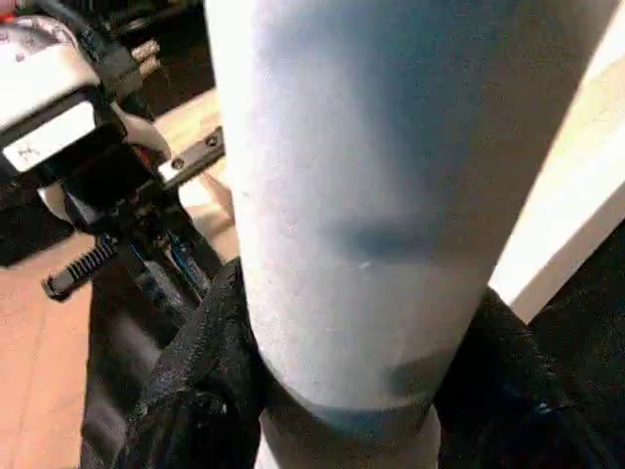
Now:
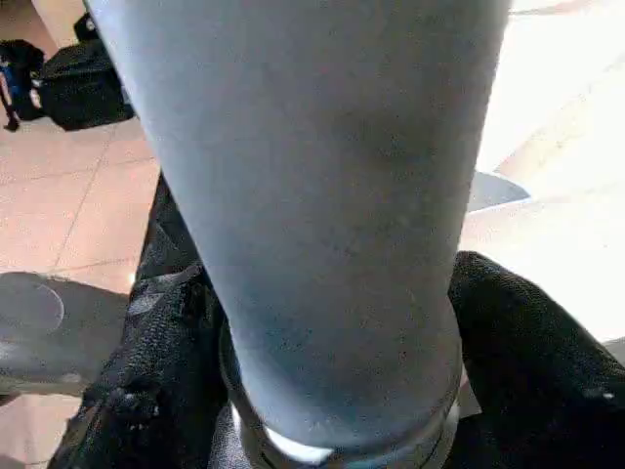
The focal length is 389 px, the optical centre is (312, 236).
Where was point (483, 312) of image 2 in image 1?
on the gripper
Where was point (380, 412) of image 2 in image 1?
out of view
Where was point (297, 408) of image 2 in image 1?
out of view
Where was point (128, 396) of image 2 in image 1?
on the gripper
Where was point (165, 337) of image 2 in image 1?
on the gripper
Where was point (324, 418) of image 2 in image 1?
out of view
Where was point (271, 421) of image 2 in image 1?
out of view
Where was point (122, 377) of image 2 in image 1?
on the gripper
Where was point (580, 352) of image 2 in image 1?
on the gripper
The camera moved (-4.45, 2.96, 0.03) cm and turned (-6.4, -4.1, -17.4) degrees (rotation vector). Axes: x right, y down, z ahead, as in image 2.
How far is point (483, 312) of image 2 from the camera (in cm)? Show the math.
Same point in image 1: it moves with the camera, so can't triangulate
Depth by eye ≈ 7.8 cm
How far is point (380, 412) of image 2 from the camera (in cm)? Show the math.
Same point in image 1: out of view, so can't triangulate
Depth by eye ≈ 7.2 cm
